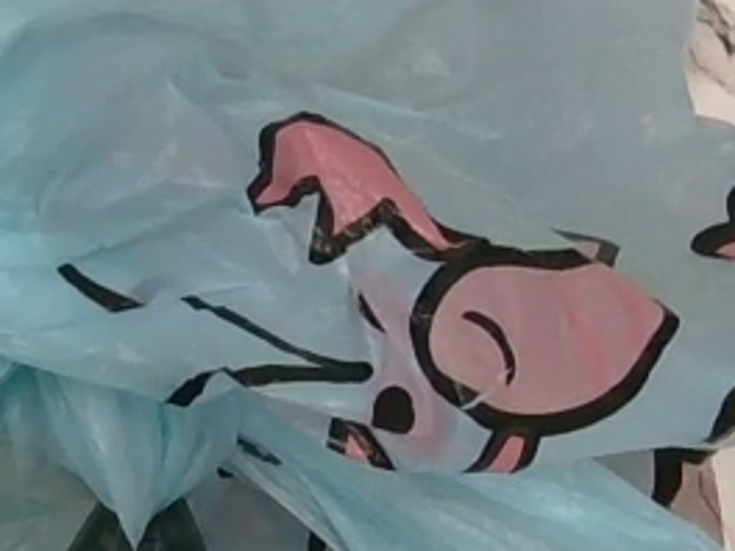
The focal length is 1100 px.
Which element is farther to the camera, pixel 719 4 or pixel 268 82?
pixel 719 4

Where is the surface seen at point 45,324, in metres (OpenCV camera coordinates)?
(-0.033, 0.005, 0.110)

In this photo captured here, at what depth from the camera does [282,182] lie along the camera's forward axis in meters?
0.119

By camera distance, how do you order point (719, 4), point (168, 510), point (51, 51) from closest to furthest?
point (51, 51) → point (168, 510) → point (719, 4)

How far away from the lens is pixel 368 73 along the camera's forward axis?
143mm

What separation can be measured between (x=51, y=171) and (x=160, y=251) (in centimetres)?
1.4

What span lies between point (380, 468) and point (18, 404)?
0.042 metres

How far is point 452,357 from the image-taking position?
122 millimetres

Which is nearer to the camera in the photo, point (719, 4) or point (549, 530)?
point (549, 530)

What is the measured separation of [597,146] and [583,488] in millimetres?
50

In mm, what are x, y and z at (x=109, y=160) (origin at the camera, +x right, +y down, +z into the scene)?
(-27, -12, 113)

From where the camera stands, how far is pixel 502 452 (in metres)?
0.124

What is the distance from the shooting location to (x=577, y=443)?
0.128m

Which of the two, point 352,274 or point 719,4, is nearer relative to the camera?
point 352,274

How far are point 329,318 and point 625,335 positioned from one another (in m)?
0.037

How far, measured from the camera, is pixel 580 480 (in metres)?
0.132

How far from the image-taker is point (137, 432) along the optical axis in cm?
11.8

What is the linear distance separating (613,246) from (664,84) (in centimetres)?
3.9

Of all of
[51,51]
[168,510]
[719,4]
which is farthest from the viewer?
[719,4]

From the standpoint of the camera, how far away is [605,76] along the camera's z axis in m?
0.167

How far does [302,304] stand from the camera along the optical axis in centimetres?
11.7

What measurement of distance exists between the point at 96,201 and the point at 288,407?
0.032 m

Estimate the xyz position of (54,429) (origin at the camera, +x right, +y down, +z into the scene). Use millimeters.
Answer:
(-36, 17, 120)
